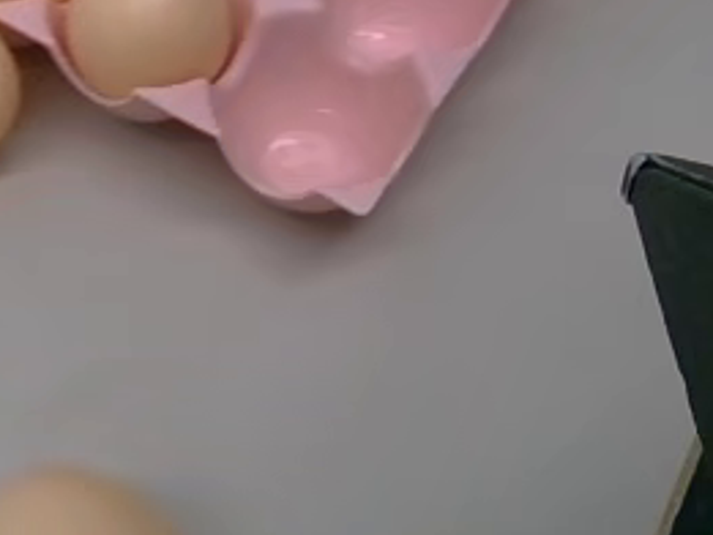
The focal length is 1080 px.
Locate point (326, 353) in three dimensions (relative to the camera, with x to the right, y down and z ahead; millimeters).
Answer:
(-7, 18, 233)

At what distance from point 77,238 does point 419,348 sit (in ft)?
0.26

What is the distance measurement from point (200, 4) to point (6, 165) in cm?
6.0

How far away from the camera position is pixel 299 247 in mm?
248

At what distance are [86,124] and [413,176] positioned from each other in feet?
0.27

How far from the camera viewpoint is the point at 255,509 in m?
0.21

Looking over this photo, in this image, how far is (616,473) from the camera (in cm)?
23.2

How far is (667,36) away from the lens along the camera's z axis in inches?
12.63

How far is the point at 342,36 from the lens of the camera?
0.904 ft

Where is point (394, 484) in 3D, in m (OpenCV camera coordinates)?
(0.007, 0.041, 0.219)

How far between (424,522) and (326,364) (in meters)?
0.04

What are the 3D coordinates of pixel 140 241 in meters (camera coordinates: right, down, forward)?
(-0.048, -0.006, 0.240)

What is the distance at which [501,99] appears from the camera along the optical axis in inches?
11.48

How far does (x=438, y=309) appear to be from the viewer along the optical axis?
0.24 metres

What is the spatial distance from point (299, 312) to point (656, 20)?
0.509 ft

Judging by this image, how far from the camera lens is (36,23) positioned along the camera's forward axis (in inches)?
9.06

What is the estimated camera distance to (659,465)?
0.772ft
